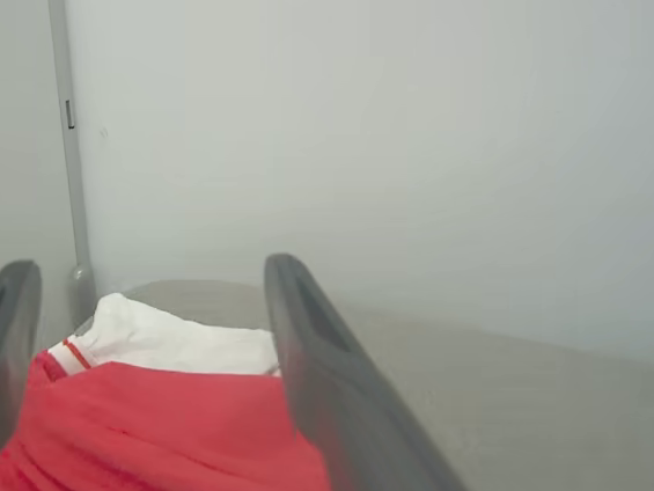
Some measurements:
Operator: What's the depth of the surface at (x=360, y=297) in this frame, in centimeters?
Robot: 68.0 centimeters.
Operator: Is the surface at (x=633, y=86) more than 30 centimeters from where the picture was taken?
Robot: Yes.
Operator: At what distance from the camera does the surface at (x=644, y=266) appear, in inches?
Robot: 24.1 inches.
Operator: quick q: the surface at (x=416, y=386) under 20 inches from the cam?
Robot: Yes.
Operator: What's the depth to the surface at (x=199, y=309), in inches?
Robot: 18.8 inches.
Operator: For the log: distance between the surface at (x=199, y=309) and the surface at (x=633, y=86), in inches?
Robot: 16.5 inches.
